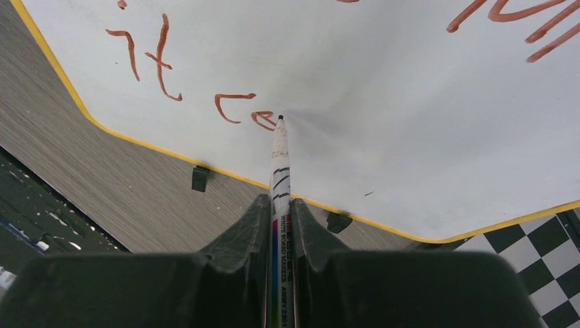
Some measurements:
[request] Camera-to-spot at (521, 83) range?
[reply] 12.4 cm
[request] Range to the spot at (524, 236)?
[reply] 31.0 cm
[request] The spot at (394, 184) vs the spot at (70, 36): is the first one nearer the camera? Reply YES or NO.
[reply] NO
[request] Tell me the distance between the camera and the spot at (269, 80).
[reply] 16.2 cm
